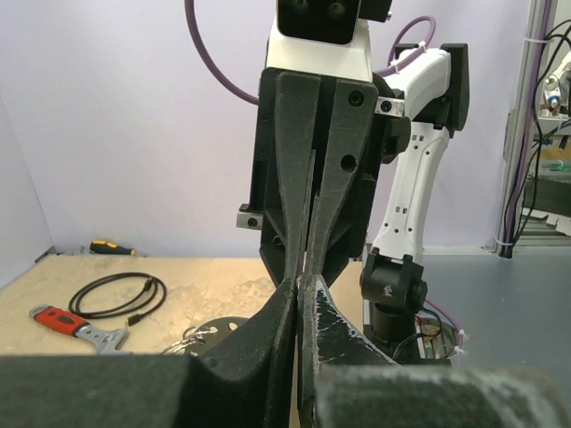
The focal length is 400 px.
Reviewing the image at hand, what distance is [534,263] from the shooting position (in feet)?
2.476

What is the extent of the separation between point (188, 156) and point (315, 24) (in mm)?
692

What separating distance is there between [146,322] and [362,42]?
624 millimetres

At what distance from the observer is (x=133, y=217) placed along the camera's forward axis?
3.117ft

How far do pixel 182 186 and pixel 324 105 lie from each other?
0.734 m

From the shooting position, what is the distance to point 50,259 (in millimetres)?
938

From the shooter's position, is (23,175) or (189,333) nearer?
(189,333)

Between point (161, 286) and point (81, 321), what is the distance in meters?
0.148

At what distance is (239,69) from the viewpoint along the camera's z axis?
76.4 cm

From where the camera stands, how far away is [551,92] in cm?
69.2

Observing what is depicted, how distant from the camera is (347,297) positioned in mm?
720

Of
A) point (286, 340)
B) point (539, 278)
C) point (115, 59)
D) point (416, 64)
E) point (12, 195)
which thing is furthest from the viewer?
point (12, 195)

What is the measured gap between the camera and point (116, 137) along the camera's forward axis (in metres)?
0.872

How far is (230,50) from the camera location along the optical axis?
2.469 ft

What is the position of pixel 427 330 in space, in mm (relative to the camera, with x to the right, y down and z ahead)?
(222, 183, 605)

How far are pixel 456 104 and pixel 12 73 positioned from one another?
85.5 centimetres

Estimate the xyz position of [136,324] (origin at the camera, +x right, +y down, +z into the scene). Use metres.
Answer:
(-0.249, 0.186, 0.699)

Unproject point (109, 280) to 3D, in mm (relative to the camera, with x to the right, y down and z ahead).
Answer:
(-347, 133, 831)

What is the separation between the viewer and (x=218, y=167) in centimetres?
85.8

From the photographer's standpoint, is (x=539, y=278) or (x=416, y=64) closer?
(x=416, y=64)

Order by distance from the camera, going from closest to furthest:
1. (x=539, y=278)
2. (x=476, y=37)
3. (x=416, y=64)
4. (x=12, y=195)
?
1. (x=416, y=64)
2. (x=476, y=37)
3. (x=539, y=278)
4. (x=12, y=195)

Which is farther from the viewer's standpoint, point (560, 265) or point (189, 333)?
point (560, 265)

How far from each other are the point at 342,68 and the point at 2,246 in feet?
3.016
